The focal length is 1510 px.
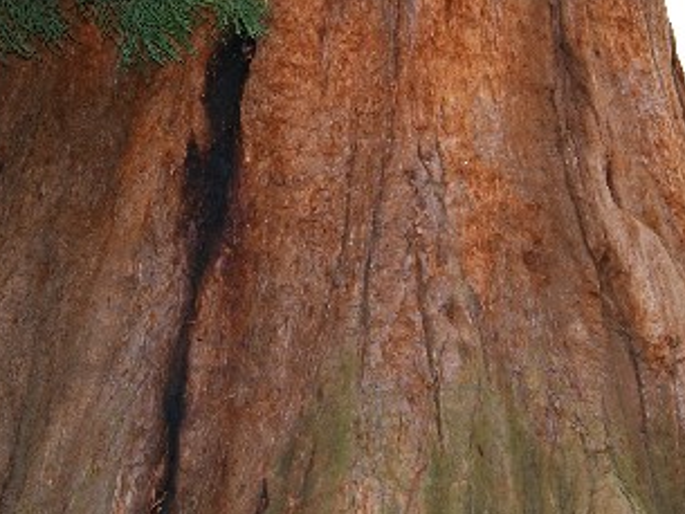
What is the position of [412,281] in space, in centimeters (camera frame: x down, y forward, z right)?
(7, 459, 21)

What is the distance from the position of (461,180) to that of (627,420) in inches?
35.2

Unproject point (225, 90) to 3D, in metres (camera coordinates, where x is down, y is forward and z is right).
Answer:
(-0.54, 4.92, -0.38)

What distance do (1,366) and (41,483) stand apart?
48 cm

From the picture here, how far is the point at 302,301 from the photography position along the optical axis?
15.4 feet

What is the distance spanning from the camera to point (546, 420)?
4.60 meters

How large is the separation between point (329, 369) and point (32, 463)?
39.8 inches

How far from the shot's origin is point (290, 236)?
15.6ft

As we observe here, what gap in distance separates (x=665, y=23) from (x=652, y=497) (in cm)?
185

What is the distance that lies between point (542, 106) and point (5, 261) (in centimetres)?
187

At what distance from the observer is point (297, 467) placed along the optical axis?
176 inches

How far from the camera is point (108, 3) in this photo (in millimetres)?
4746

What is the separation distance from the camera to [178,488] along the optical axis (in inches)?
182

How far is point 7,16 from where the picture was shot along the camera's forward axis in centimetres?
486

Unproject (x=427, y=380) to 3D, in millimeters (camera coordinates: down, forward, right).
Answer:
(358, 4490, 249)

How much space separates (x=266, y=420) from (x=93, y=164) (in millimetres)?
1118

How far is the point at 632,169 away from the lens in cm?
502

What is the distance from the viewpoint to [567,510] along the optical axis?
4493 mm
